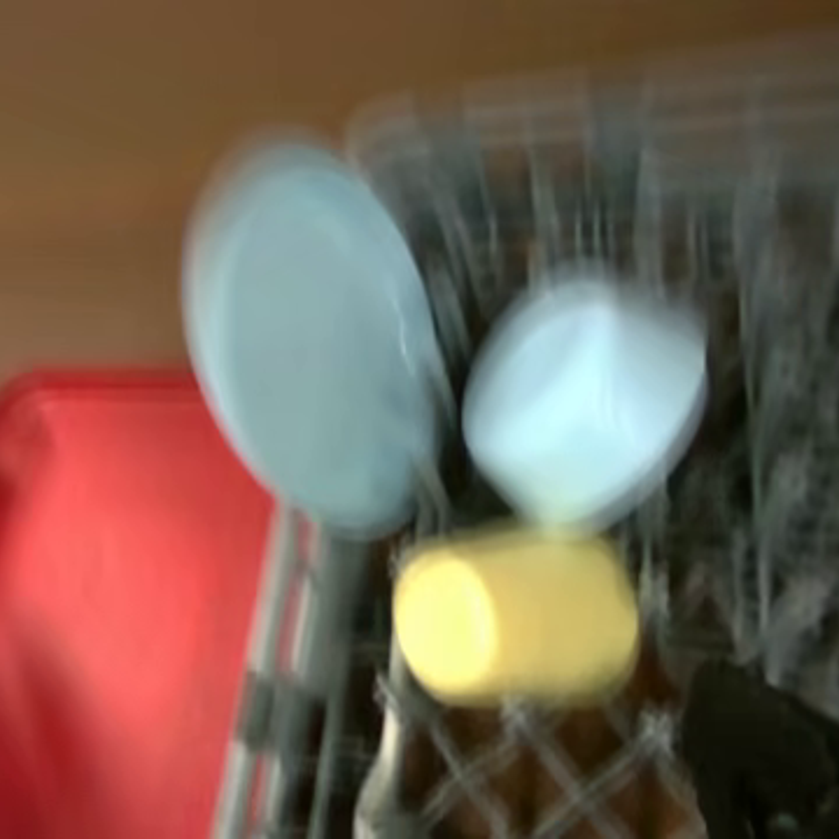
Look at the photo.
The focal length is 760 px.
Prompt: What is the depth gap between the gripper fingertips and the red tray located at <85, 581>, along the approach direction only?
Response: 334 millimetres.

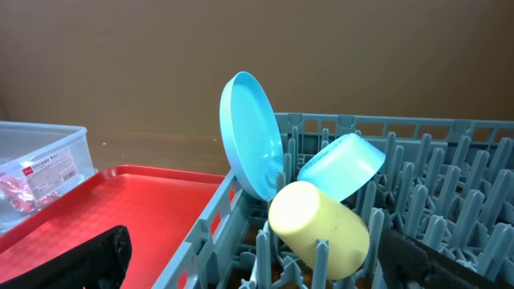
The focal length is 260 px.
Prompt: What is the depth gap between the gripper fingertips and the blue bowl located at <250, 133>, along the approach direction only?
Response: 304 millimetres.

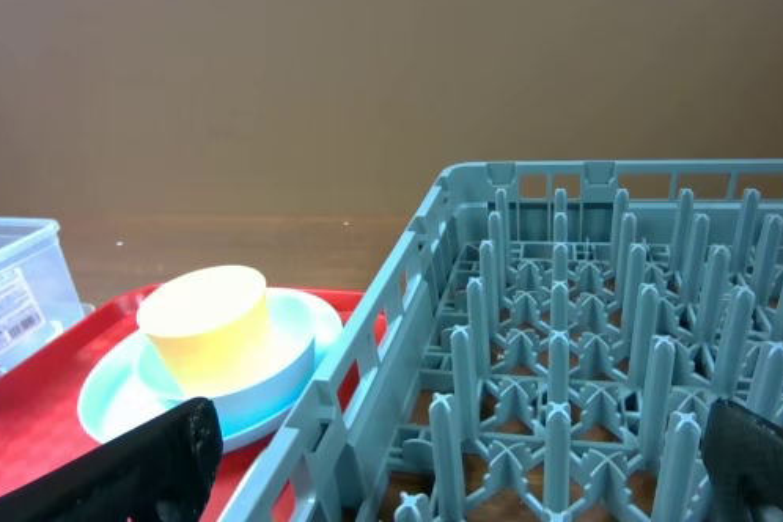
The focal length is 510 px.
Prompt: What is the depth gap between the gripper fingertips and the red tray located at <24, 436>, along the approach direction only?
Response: 190 millimetres.

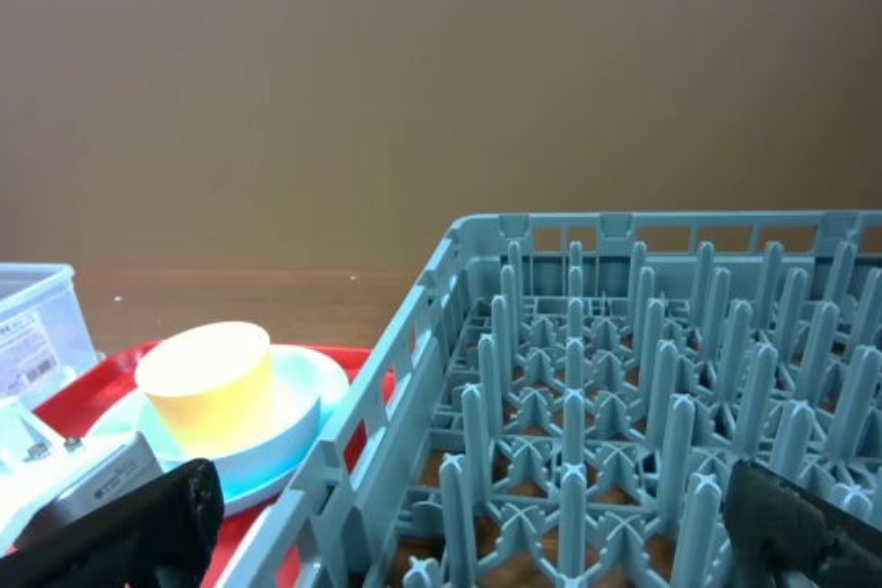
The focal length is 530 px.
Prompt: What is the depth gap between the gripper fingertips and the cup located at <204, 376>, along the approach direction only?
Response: 188 millimetres.

